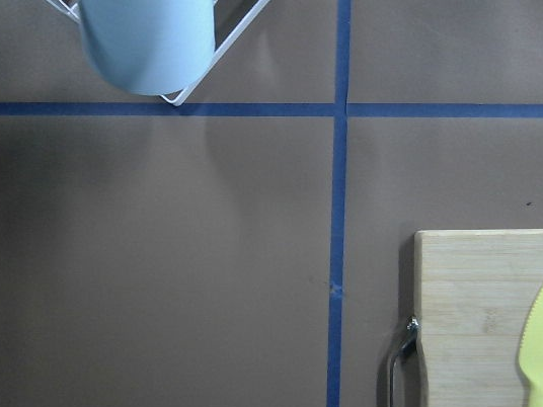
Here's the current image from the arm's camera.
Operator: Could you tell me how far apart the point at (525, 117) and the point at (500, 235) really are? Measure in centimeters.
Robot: 8.6 cm.
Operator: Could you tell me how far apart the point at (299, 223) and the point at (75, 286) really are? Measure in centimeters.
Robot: 17.6 cm.
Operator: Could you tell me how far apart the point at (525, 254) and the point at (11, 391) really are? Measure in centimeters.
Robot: 39.3 cm.
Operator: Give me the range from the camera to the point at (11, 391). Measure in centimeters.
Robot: 35.6 cm.
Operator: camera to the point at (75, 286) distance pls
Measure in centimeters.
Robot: 35.4 cm.
